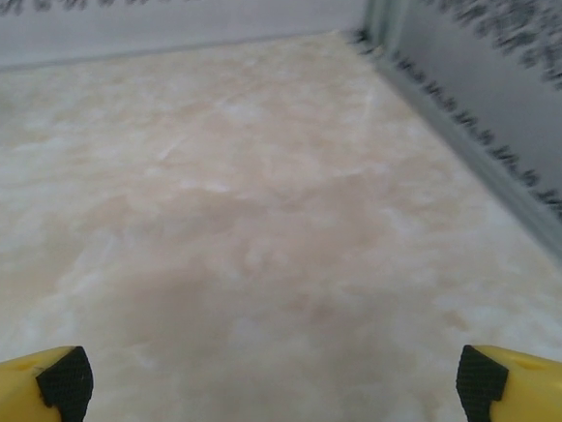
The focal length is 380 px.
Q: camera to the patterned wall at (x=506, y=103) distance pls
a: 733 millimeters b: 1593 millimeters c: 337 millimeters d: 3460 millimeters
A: c
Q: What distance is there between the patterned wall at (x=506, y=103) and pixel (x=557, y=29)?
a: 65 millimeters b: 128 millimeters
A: a
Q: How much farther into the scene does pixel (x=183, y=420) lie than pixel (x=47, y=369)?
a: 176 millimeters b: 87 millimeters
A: b
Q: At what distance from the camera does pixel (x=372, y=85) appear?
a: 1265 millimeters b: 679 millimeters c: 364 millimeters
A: c
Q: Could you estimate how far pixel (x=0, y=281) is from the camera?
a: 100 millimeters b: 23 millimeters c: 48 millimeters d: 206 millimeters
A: d
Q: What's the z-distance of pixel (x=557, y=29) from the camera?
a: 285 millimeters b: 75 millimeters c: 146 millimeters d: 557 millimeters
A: a
